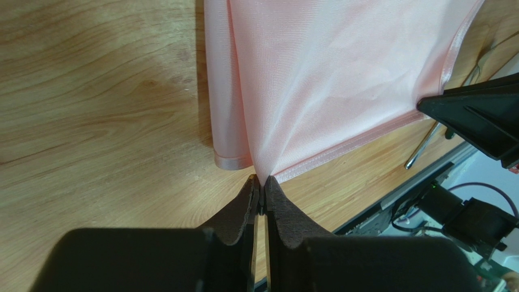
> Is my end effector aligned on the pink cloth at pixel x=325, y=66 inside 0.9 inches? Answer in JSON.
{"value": false}
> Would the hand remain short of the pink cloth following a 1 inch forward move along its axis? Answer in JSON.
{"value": true}
